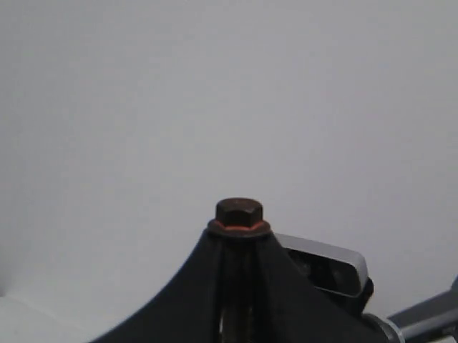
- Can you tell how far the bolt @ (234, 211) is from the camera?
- Maybe 10.8 cm.
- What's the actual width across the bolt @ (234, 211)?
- Approximately 1.5 cm.
